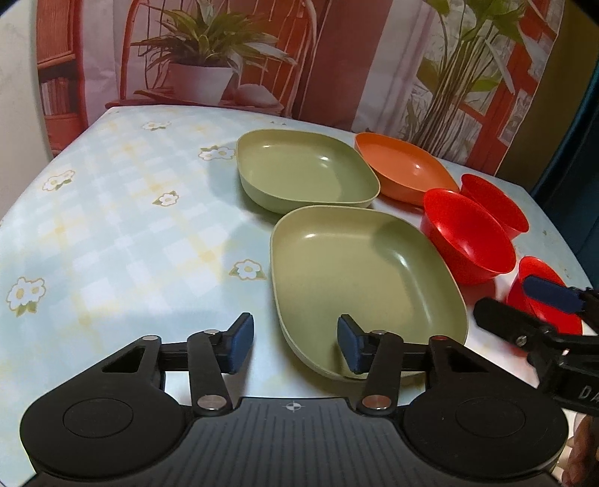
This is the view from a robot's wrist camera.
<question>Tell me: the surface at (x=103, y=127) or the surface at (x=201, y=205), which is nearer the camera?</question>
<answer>the surface at (x=201, y=205)</answer>
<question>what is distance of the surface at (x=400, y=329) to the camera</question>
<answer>7.6 in</answer>
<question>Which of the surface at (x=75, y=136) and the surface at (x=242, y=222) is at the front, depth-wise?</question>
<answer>the surface at (x=242, y=222)</answer>
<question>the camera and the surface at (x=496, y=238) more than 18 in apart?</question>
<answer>no</answer>
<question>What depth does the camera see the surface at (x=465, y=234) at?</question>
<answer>10.9 in</answer>
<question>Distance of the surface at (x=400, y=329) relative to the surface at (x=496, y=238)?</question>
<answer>6.6 in</answer>
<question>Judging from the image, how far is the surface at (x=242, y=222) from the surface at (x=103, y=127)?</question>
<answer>12.9 in</answer>
